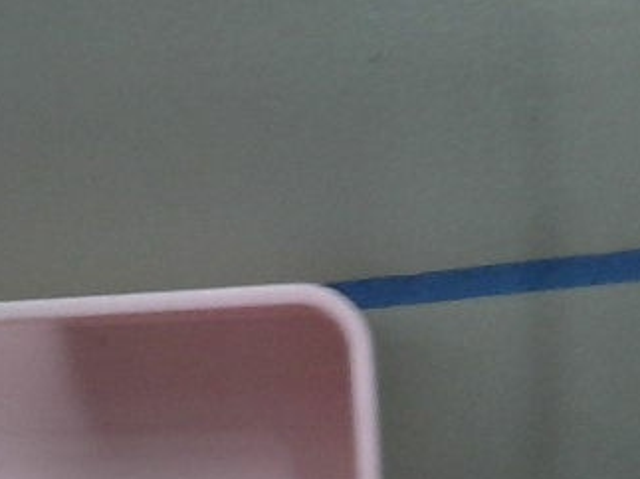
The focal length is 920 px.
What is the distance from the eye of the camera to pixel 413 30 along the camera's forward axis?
0.291 m

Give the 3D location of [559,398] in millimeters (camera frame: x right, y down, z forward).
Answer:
(72, 48, 281)

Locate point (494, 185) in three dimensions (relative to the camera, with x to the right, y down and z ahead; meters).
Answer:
(0.053, -0.017, 0.286)

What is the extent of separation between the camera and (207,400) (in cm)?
28.4

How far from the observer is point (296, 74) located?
293mm

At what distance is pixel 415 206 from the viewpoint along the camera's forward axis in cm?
28.7

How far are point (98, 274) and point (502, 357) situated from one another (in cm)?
13.0

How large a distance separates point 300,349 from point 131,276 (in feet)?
0.197

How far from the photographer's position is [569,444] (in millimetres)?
280

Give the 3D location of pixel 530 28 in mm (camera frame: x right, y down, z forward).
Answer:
(64, -64, 288)

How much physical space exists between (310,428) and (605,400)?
0.088m

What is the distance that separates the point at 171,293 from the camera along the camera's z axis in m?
0.281

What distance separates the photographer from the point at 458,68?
0.289m

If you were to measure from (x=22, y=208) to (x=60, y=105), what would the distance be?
1.43 inches

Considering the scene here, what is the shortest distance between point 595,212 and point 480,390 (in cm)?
6.4

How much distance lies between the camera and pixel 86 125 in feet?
0.978

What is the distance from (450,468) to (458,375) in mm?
28

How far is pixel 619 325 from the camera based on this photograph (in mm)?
281
